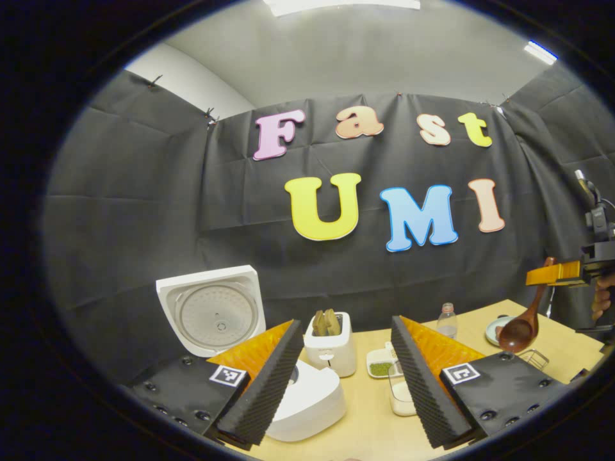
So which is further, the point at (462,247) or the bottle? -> the point at (462,247)
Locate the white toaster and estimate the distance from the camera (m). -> (330,346), 0.470 m
